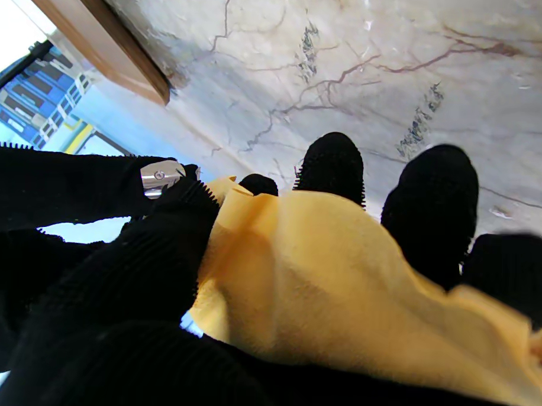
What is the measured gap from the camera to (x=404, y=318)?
0.213ft

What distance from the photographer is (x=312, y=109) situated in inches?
6.64

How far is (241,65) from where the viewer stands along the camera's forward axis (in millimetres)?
188

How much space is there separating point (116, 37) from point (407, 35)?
26.1cm

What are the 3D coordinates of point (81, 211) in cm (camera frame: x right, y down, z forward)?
(-5.9, 0.3, 10.9)

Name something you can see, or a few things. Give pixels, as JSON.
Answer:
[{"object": "brown tray", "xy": [105, 48]}, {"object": "yellow cloth", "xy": [318, 273]}]

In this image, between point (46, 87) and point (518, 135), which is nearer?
point (518, 135)

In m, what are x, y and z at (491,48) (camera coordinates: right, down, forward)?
(0.057, -0.040, 0.078)

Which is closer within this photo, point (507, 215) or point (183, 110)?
point (507, 215)

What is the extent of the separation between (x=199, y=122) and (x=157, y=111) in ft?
0.55

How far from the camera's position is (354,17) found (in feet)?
0.34

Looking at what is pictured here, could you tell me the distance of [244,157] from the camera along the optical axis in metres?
0.35

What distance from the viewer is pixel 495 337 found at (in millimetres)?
60

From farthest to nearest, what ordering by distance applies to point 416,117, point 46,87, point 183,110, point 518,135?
point 46,87 > point 183,110 > point 416,117 > point 518,135

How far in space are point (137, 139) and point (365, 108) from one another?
713 mm

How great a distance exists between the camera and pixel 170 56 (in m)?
0.26

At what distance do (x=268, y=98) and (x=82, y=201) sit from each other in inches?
4.84

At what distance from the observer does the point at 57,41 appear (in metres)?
0.69
